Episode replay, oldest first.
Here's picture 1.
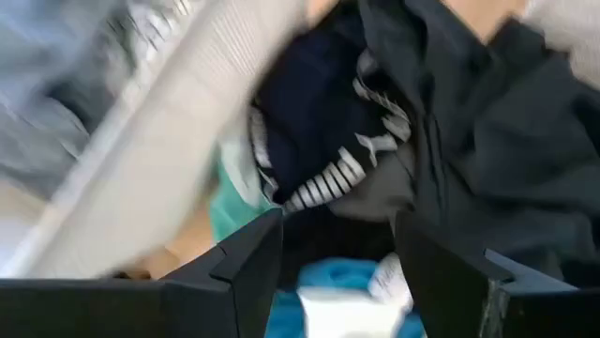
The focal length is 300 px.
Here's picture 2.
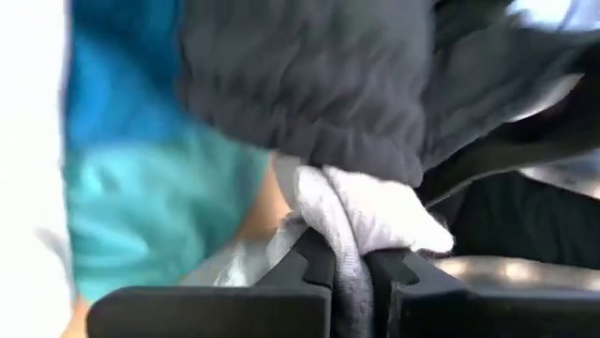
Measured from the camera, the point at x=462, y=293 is 3.4 cm away.
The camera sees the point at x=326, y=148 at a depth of 10.4 cm.
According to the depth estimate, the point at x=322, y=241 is 7.8 cm from the camera.
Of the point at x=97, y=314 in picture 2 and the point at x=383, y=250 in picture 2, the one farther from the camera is the point at x=383, y=250 in picture 2.
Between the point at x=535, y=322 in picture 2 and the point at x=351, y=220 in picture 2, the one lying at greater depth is the point at x=351, y=220 in picture 2.
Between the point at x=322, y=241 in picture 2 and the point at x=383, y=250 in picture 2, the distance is 1.5 cm.
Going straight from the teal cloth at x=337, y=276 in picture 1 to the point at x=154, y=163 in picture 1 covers 18.4 cm.
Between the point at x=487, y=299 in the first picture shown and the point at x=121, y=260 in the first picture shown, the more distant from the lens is the point at x=121, y=260 in the first picture shown.
